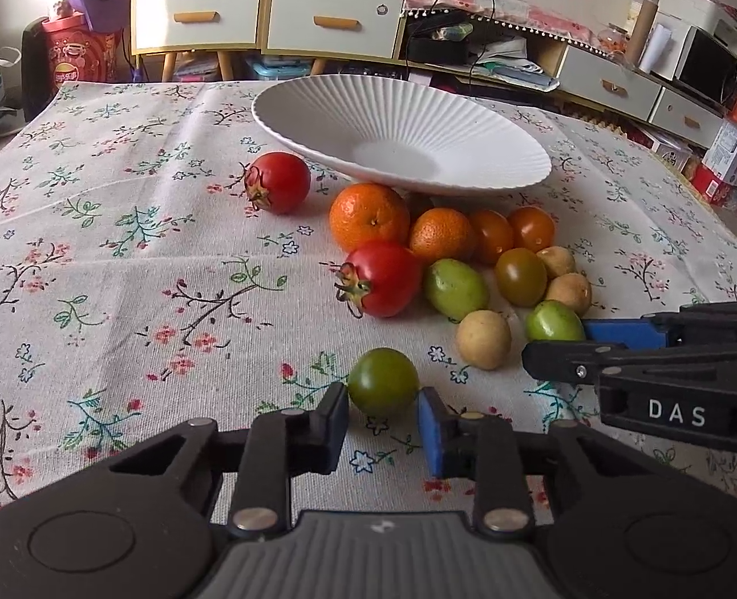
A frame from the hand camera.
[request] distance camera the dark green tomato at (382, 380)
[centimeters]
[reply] Roughly 15.5 cm from the viewpoint.
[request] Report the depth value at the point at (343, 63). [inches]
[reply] 44.2 in from the camera.
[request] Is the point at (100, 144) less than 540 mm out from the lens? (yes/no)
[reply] Yes
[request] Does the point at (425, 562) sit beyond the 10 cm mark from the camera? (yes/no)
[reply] No
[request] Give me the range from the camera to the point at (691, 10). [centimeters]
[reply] Close to 93.9 cm.
